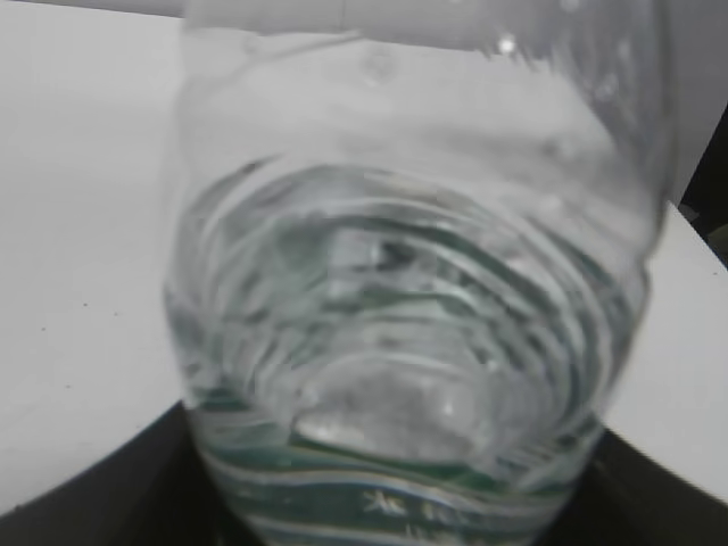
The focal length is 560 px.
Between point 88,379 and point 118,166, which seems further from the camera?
point 118,166

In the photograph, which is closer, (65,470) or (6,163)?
(65,470)

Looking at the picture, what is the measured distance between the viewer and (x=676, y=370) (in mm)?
200

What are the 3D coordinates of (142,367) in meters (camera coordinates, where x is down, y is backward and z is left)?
(0.032, -0.161, 0.064)

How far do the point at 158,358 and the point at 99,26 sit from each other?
0.27 m

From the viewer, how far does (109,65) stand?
1.023 feet

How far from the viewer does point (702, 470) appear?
16.8 cm

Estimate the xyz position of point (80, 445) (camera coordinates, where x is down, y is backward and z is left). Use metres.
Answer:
(0.047, -0.139, 0.071)

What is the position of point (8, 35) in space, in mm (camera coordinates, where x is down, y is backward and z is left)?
(-125, -317, 202)

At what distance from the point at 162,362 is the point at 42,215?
0.09 metres

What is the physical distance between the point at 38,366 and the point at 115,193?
9.0 centimetres

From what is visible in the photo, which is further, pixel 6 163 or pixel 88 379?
pixel 6 163

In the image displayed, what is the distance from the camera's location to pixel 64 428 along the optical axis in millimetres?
142

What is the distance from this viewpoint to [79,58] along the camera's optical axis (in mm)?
310

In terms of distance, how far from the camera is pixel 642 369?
199mm

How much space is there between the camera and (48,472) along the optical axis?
133 millimetres

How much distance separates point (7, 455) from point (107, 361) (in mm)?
34

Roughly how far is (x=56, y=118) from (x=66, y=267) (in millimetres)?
107

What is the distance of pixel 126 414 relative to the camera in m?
0.15

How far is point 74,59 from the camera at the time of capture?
308 mm
